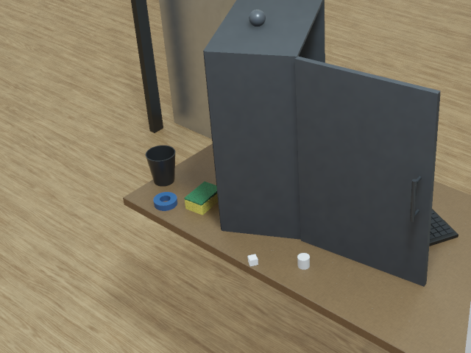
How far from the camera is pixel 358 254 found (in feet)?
7.298

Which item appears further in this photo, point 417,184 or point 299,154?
point 299,154

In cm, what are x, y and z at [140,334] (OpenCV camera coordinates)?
(-34.0, 57.1, 307.2)

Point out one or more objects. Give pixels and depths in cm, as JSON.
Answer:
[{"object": "cup", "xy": [162, 164], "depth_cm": 254.3}, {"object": "sponge", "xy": [202, 198], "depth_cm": 246.5}]

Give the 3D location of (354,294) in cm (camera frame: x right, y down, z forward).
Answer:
(29.8, 29.6, 214.2)

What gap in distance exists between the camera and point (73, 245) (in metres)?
3.533

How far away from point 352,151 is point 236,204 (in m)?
0.411

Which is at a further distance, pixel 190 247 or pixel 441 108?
pixel 441 108

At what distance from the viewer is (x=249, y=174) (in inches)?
89.02

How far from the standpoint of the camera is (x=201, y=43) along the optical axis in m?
3.879

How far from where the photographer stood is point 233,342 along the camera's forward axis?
3009mm

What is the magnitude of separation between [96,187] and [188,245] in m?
0.641

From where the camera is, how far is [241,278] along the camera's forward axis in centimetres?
329.1

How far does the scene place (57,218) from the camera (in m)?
3.701

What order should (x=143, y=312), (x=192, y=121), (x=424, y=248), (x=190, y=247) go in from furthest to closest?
(x=192, y=121) → (x=190, y=247) → (x=143, y=312) → (x=424, y=248)

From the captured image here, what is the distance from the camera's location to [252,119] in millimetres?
2162

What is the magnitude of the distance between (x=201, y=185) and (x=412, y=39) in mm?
2786

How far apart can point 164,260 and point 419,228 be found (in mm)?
1552
